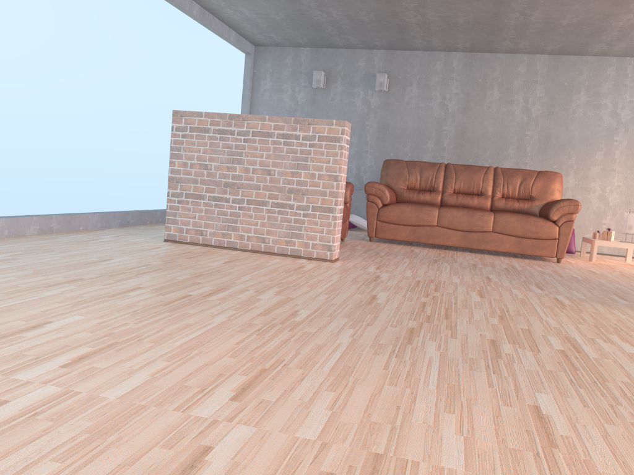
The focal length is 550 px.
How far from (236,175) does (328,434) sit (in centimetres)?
319

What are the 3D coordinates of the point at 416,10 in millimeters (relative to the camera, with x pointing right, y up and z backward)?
(1048, 2379, -5756)

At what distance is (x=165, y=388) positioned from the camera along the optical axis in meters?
1.47

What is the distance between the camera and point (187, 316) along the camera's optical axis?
2212mm

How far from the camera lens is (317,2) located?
5.77m

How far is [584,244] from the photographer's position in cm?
647

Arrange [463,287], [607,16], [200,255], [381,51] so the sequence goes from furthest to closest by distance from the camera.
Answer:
[381,51], [607,16], [200,255], [463,287]

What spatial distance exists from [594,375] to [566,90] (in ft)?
19.6

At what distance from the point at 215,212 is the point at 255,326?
2.30m

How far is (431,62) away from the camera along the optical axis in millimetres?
7357

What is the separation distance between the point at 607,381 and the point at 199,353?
137 cm

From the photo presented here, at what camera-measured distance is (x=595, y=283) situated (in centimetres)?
429

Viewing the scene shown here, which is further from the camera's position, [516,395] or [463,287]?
[463,287]

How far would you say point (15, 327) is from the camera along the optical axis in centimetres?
188

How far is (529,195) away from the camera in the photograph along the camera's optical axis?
6.20 m

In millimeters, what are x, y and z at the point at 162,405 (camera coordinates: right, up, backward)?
(-383, -417, -1362)

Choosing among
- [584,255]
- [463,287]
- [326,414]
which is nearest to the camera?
[326,414]

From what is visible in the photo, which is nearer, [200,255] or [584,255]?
[200,255]

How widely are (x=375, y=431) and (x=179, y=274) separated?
2025 mm

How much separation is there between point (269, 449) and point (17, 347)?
3.14 feet

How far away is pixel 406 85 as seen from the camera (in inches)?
294

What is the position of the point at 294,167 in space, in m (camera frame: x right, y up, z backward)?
(-0.17, 0.53, -4.15)

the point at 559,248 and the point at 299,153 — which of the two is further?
the point at 559,248
